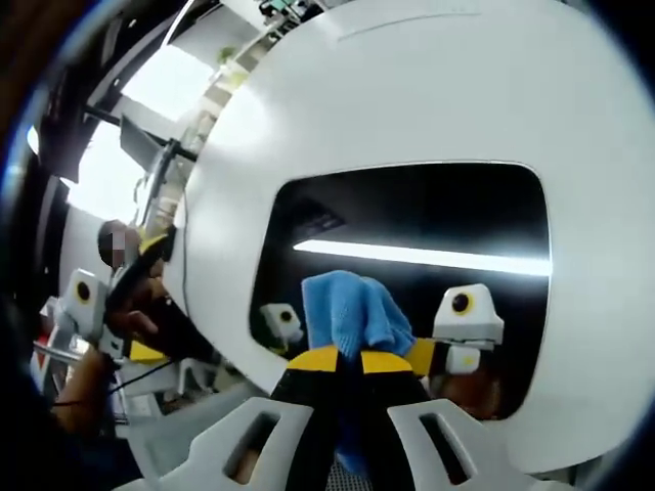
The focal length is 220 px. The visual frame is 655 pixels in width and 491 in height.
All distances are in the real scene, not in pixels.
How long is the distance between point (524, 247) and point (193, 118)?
199.33 inches

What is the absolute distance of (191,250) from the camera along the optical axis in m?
0.33

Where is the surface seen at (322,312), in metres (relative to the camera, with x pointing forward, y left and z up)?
(0.119, 0.009, -0.035)

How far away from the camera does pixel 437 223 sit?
0.12 metres

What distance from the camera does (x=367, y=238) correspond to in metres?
0.14

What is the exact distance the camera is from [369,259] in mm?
140

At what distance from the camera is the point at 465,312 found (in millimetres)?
101

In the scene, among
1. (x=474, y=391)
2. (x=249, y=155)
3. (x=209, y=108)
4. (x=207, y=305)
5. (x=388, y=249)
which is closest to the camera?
(x=474, y=391)

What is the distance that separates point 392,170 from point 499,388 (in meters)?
0.16

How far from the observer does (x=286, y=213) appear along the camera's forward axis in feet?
0.64

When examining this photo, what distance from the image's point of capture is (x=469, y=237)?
0.357 feet

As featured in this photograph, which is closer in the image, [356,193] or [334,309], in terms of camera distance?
[334,309]

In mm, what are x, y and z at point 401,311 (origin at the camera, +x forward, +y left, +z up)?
(121, -37, -36)

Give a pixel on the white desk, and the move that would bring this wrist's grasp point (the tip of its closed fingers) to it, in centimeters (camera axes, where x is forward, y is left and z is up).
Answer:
[409,93], offset (3.2, -5.6, 20.6)

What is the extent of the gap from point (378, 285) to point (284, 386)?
2.92 inches

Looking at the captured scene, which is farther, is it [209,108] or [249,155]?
[209,108]

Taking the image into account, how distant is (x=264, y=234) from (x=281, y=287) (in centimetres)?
6.2

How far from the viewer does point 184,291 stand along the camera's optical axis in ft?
1.06

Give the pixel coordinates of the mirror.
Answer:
(409, 220)
